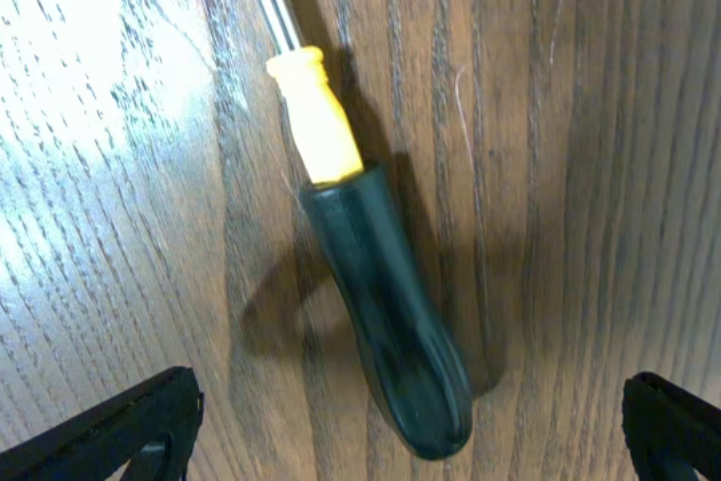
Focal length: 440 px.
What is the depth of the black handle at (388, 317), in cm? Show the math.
True span ~ 1.8 cm
Opposite edges: (355, 330), (430, 301)
Span in pixels = sqrt((430 - 355)**2 + (330 - 301)**2) = 80 px
Depth = focal length * true span / span in pixels = 440 * 1.8 / 80 = 9.9 cm
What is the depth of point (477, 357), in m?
0.121
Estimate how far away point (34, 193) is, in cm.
9.0
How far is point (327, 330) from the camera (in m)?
0.111
